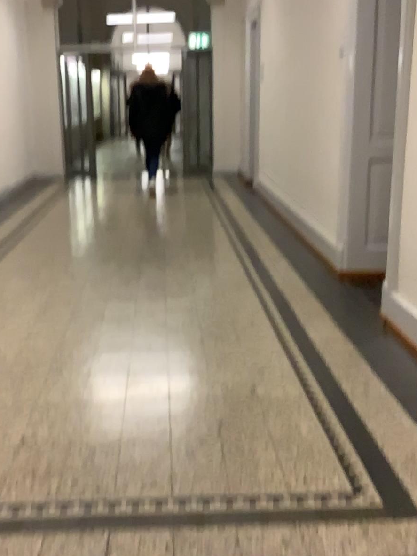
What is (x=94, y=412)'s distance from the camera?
3224mm

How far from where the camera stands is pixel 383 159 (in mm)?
4881

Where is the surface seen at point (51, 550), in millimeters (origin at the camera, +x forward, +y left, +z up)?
(2250, 469, -818)

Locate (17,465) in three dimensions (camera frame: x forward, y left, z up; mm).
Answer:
(2763, 709, -695)

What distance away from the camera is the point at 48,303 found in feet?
16.2

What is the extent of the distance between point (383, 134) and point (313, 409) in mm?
2246

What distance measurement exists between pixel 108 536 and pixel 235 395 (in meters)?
1.20

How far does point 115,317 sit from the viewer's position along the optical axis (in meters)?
4.60

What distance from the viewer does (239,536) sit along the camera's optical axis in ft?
7.61

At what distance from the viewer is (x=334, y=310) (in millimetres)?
4625

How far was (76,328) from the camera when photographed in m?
4.42

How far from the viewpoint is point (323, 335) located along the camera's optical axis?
13.7ft

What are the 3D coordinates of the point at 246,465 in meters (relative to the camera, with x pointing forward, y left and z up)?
(2.76, -0.14, -0.69)

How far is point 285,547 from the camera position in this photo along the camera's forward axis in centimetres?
227
